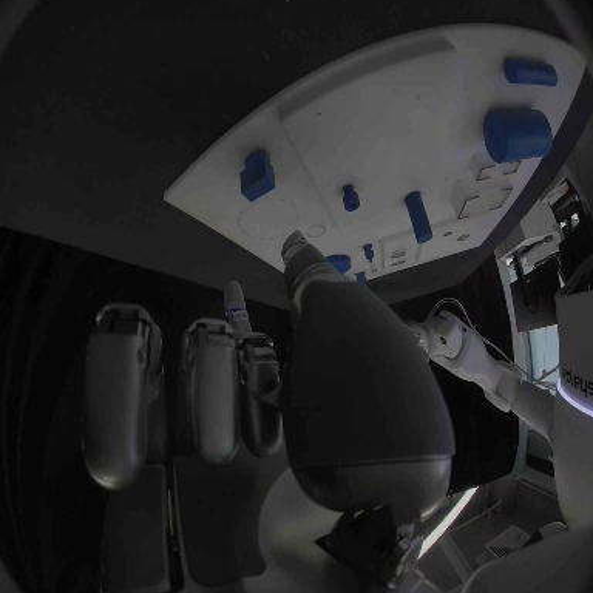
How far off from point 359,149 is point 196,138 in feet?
0.373

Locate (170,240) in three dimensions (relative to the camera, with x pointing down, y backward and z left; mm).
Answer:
(-54, -210, 145)

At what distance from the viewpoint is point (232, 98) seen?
0.103 meters

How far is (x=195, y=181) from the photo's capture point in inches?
5.71

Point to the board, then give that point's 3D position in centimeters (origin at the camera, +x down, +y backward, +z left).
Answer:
(377, 142), at (-8.6, -12.5, -5.8)

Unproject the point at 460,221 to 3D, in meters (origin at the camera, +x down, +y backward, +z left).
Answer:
(-0.088, -0.239, -0.236)

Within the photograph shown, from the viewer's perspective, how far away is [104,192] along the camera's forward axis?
0.124 metres

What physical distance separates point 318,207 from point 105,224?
8.94 inches

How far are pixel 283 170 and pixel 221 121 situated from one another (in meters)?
0.058

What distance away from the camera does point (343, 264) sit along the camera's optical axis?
318 millimetres

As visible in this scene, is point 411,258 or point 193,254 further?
point 411,258

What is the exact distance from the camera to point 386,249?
0.986 feet

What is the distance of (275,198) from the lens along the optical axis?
0.184m

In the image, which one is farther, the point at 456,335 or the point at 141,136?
the point at 456,335

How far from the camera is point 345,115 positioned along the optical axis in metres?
0.105

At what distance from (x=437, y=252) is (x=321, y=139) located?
33.5 centimetres

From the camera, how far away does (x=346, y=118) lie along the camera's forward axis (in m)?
0.107

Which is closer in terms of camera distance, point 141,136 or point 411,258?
point 141,136
